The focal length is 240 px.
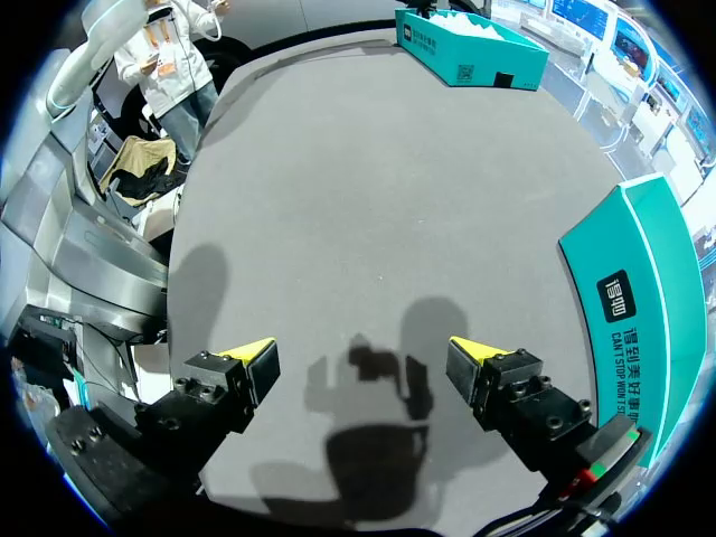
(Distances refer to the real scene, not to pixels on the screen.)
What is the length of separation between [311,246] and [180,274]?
242 millimetres

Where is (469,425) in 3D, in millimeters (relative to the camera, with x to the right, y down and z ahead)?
(117, 186, 193)

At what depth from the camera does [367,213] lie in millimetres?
304

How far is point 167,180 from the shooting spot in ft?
3.601

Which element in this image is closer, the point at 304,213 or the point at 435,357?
the point at 435,357

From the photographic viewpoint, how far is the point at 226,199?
1.151 feet

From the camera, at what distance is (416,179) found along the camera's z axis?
0.315m

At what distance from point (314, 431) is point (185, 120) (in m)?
1.339

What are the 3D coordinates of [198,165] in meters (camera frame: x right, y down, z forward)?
(-0.367, -0.207, 0.410)

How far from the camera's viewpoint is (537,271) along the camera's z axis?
24.5cm

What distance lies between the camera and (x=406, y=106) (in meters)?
0.384

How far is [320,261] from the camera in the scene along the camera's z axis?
28.7 centimetres

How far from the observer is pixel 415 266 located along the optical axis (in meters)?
0.270

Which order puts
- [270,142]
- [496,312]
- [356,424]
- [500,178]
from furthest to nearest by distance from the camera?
[270,142]
[500,178]
[496,312]
[356,424]

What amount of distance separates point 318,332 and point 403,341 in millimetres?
95

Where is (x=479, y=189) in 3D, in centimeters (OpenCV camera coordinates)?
(16.5, -9.6, 29.8)

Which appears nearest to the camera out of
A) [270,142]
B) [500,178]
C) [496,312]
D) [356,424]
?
[356,424]

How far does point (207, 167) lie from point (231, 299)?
31.2cm

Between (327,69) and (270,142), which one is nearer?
(270,142)

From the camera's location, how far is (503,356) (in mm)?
74

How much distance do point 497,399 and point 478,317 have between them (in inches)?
7.77

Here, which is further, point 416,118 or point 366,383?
point 416,118

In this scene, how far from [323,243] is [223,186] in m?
0.244
